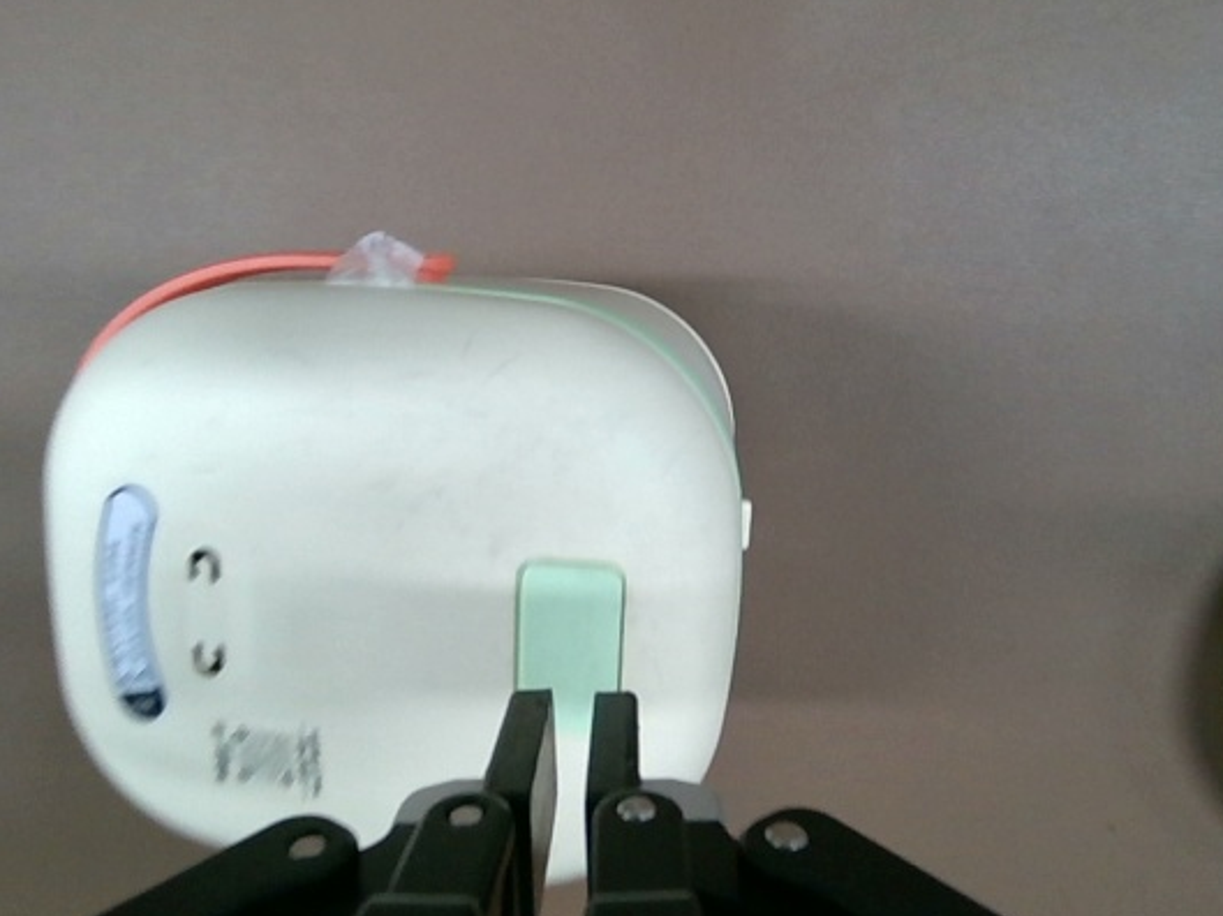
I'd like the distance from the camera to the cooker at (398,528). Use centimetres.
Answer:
Roughly 21.6 centimetres
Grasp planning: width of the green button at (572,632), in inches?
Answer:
Roughly 1.0 inches
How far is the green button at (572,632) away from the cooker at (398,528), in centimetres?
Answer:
Roughly 4.9 centimetres
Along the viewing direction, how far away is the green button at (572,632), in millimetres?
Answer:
Roughly 217 millimetres
